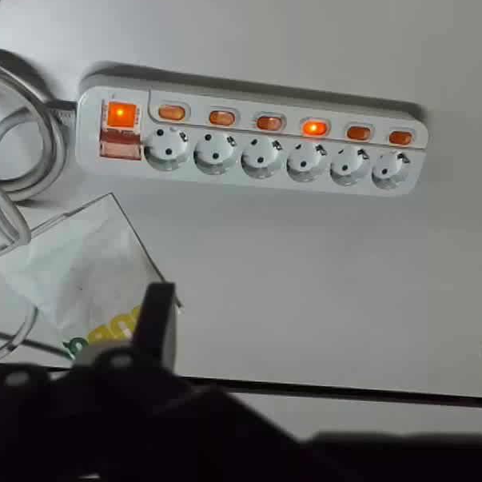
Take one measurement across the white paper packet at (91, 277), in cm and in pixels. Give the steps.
Real span ≈ 11.7 cm
Endpoints: (39, 310), (142, 245)
Span in the image = √((142 − 39)² + (310 − 245)²) = 122 px
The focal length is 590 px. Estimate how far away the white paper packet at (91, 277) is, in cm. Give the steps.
Depth = focal length × real span ÷ span in the image = 590 × 11.7 ÷ 122 = 56.6 cm
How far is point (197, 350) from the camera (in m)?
0.66
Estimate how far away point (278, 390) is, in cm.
71.9
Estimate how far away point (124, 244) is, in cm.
56.7
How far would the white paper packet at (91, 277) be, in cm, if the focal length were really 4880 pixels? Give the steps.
Depth = focal length × real span ÷ span in the image = 4880 × 11.7 ÷ 122 = 468.0 cm
